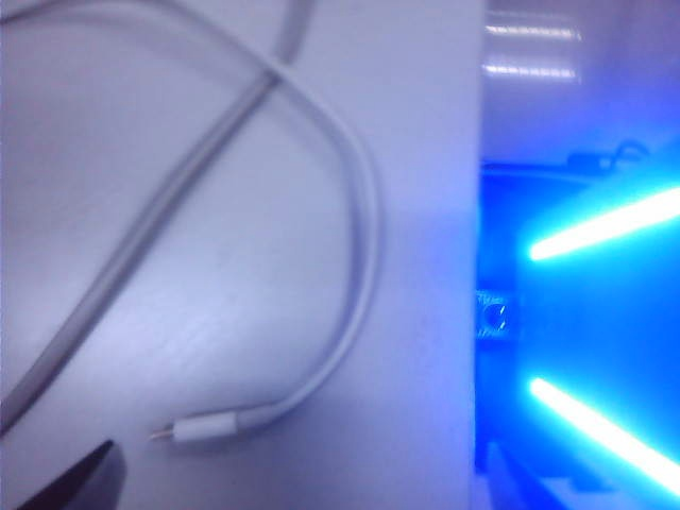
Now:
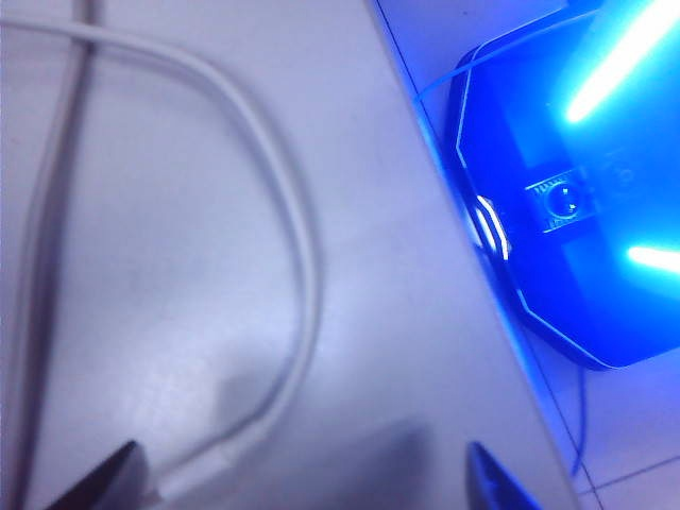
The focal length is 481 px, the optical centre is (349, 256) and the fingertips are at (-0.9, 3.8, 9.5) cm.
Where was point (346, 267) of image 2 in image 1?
[382, 324]
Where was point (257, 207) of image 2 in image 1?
[339, 253]
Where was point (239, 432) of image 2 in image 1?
[252, 409]
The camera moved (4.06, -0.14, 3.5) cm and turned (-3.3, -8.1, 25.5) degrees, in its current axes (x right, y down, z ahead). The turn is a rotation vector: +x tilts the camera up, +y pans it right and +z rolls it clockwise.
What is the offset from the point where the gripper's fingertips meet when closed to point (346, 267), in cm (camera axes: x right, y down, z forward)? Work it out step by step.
In image 1: (382, 324)
Lens distortion: small
Without the rotation = (382, 324) rotated by (3.3, 8.1, -25.5) degrees = (470, 262)
Shift in x = 470 - 346 = 124 px
Pixels from centre = 470 - 349 = 121 px
Depth = (focal length * move right - pixels from centre * move ahead) / shift = (481 * 4.06 - 121 * 3.5) / 124 = (1952.86 - 423.5) / 124 = 1529.36 / 124 = 12.3 cm
Right of the camera = (x - centre x) * depth / focal length = (346 - 349) * 12.3 / 481 = -0.1 cm
Down from the camera = (y - centre y) * depth / focal length = (267 - 256) * 12.3 / 481 = 0.3 cm
From the fingertips = (right, down, depth) - fingertips = (-0.1, 0.3, 12.3) - (-0.9, 3.8, 9.5) = (0.8, -3.5, 2.8) cm
Is that point where the fingertips would close? no
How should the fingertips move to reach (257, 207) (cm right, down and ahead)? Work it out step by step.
In image 1: (339, 253)
Lens distortion: small
Without the rotation = (339, 253) rotated by (3.3, 8.1, -25.5) degrees = (399, 216)
Shift in x = 399 - 257 = 142 px
Pixels from centre = 399 - 349 = 50 px
Depth = (focal length * move right - pixels from centre * move ahead) / shift = (481 * 4.06 - 50 * 3.5) / 142 = (1952.86 - 175) / 142 = 1777.86 / 142 = 12.5 cm
Right of the camera = (x - centre x) * depth / focal length = (257 - 349) * 12.5 / 481 = -2.4 cm
Down from the camera = (y - centre y) * depth / focal length = (207 - 256) * 12.5 / 481 = -1.3 cm
From the fingertips = (right, down, depth) - fingertips = (-2.4, -1.3, 12.5) - (-0.9, 3.8, 9.5) = (-1.5, -5.1, 3.0) cm
Is that point where the fingertips would close? no
